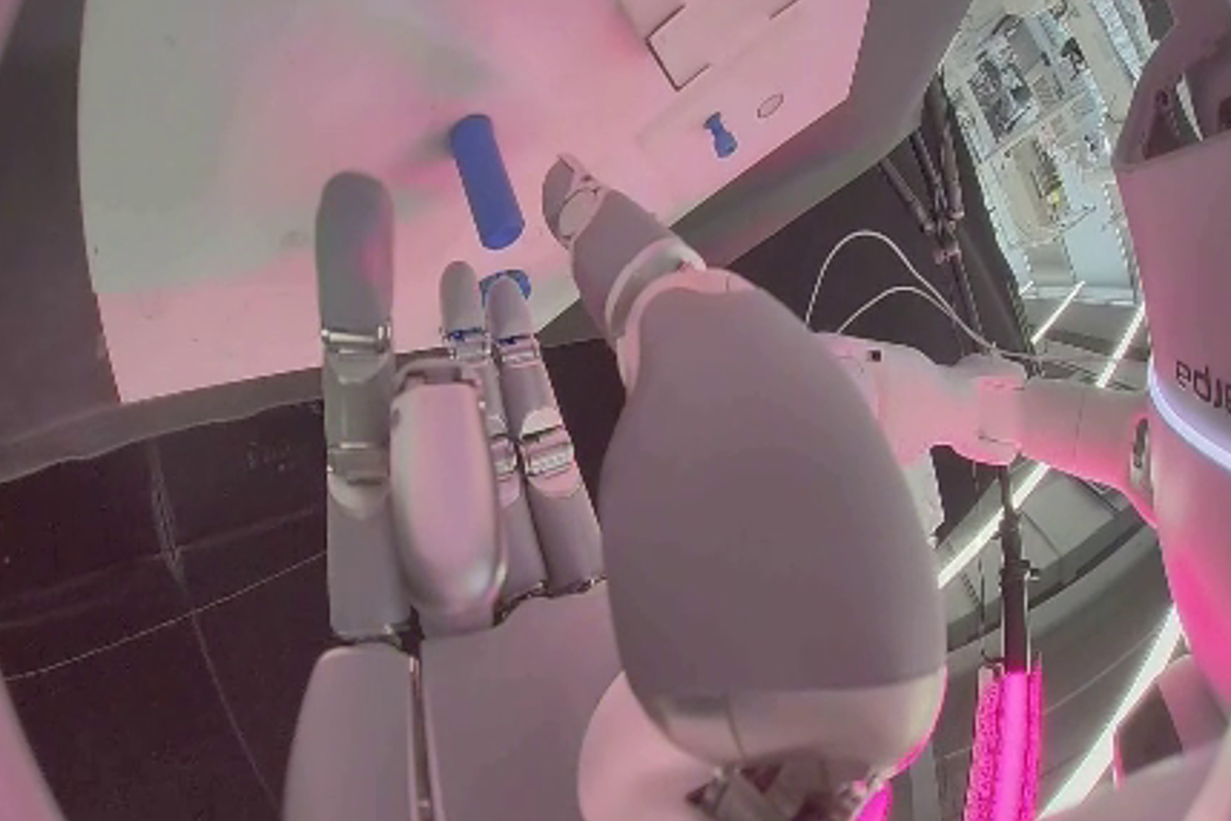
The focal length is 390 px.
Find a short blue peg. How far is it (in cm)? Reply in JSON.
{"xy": [486, 182], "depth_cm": 12.3}
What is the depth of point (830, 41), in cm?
19.5
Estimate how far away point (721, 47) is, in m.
0.14
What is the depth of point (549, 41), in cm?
12.2
